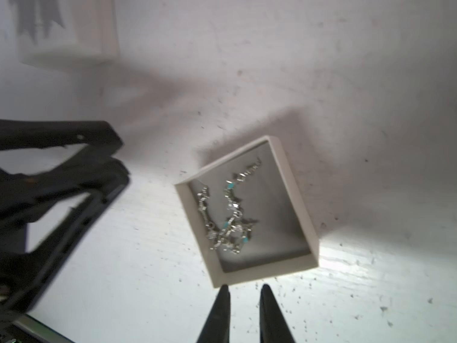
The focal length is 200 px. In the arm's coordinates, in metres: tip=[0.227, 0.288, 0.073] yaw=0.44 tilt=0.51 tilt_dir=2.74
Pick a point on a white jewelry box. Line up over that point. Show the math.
White jewelry box: at (279, 204)
Spot straight below the gripper: (267, 256)
Offset right in the picture ≈ 0.008 m
Offset up in the picture ≈ 0.033 m
Picture right, in the arm's axes = (cos(yaw), sin(yaw)) = (cos(0.44), sin(0.44)) = (0.905, 0.426)
Picture up, in the arm's axes = (-sin(yaw), cos(yaw)) = (-0.426, 0.905)
Move = offset right * picture right + offset up * picture up = 0.008 * (0.905, 0.426) + 0.033 * (-0.426, 0.905) = (-0.007, 0.033) m
New position = tip + move = (0.227, 0.288) + (-0.007, 0.033) = (0.220, 0.321) m
Length of the move = sqrt((-0.007)^2 + 0.033^2) = 0.034 m
Lined up to begin with (within 0.02 m)? 0.034 >= 0.02, so no
